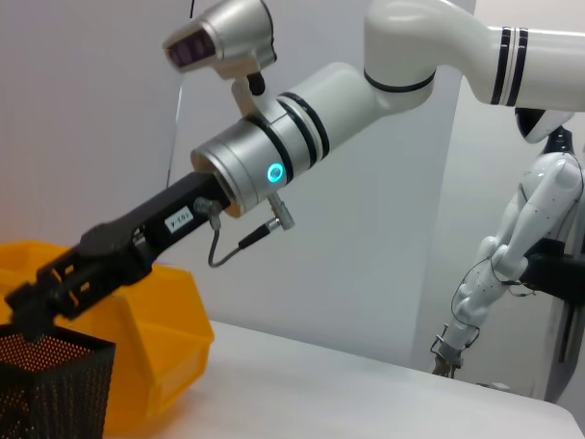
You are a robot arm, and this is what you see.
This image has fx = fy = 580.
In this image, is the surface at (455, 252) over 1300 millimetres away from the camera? yes
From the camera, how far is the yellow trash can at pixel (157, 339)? roughly 584 millimetres
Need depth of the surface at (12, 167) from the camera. roughly 581 millimetres
